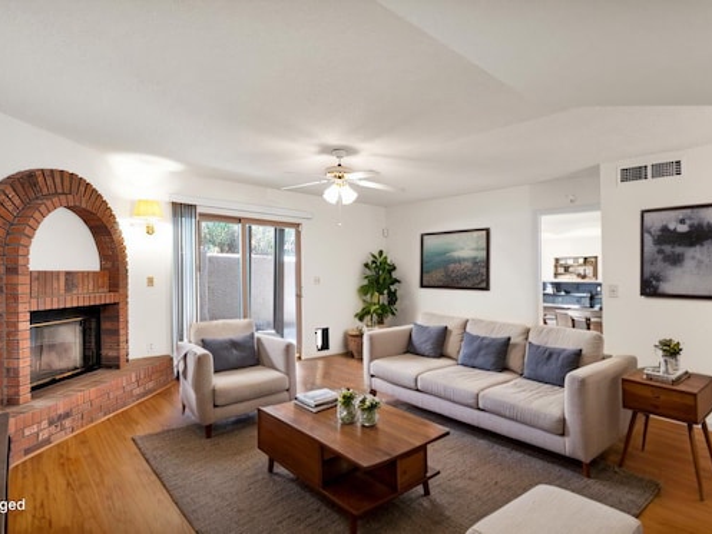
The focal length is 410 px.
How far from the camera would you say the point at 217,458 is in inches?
118

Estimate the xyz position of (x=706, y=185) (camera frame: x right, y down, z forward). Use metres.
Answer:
(3.09, -0.72, 3.65)

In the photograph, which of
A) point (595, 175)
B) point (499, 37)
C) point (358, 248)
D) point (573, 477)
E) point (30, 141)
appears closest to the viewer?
point (499, 37)

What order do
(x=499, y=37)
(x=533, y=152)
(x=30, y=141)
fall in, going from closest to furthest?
(x=499, y=37) → (x=30, y=141) → (x=533, y=152)

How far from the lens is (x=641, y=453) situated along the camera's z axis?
123 inches

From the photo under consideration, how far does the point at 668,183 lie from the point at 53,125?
5.39m

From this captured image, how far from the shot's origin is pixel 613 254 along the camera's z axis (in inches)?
164

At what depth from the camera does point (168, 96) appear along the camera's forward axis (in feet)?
8.75

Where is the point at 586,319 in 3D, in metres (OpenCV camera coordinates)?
(3.81, 0.88, 6.82)

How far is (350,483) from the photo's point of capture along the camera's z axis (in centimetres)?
245

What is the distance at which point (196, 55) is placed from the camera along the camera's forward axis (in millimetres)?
2135

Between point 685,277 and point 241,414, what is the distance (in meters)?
4.20

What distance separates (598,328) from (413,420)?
19.1 feet

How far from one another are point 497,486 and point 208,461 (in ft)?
6.59

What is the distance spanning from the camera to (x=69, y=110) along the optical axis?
2.94 meters

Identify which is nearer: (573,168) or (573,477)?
(573,477)

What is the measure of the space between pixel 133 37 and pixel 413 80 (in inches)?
58.4

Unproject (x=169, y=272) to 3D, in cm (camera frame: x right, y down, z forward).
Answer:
(-223, 7, 488)

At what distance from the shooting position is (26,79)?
8.10ft

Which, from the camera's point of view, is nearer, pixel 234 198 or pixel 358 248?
pixel 234 198

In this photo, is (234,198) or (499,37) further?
(234,198)

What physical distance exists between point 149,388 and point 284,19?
397cm

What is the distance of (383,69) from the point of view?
2.29m
